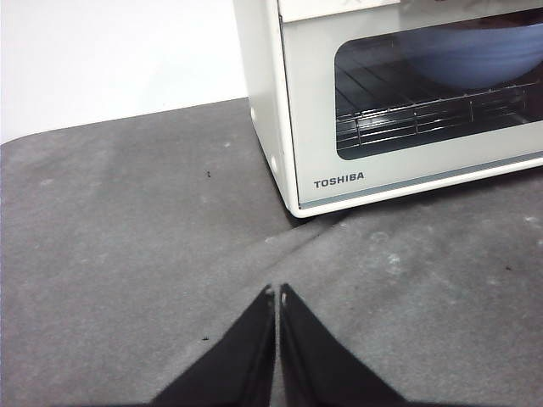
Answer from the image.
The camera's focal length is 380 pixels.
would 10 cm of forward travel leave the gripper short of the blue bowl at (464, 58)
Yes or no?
Yes.
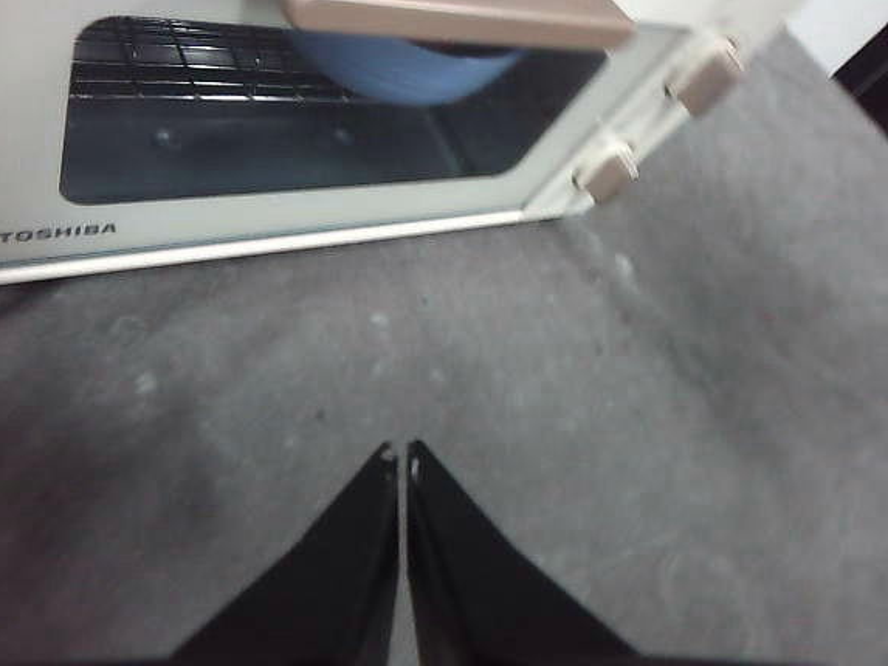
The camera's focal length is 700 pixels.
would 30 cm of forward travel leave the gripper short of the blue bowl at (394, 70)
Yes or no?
No.
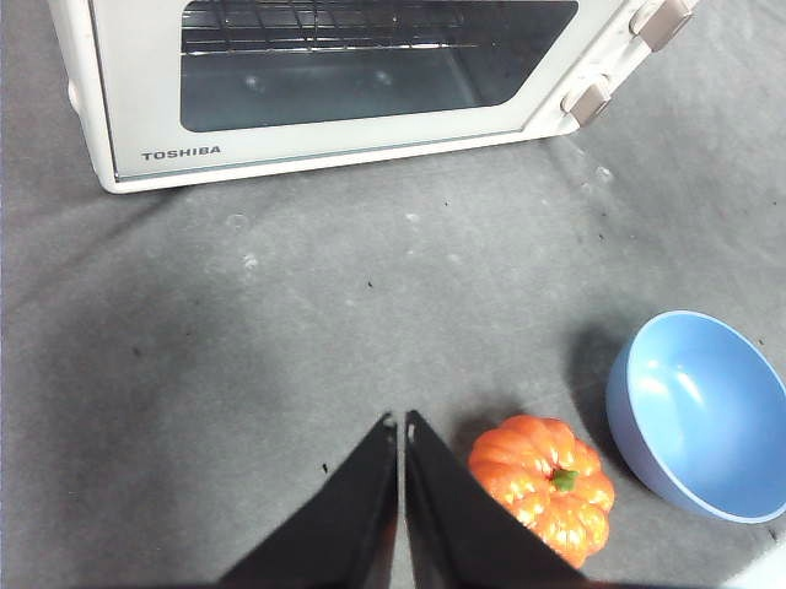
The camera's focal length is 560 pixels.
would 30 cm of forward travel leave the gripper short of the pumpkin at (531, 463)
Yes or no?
No.
